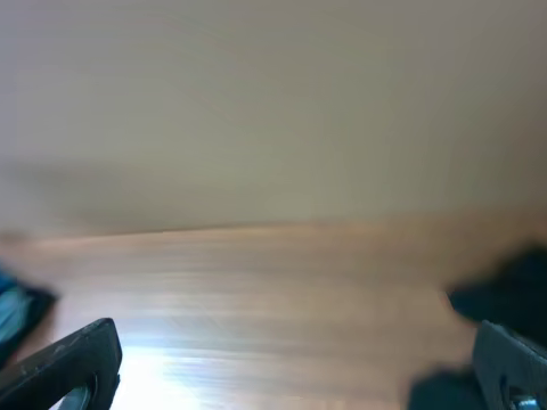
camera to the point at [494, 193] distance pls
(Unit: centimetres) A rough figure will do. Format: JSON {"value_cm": 53}
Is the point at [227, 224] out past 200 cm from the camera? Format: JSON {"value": false}
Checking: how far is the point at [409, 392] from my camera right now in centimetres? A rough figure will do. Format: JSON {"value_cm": 44}
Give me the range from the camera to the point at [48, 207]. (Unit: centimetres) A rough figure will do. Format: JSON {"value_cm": 75}
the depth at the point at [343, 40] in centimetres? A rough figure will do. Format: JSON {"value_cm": 39}
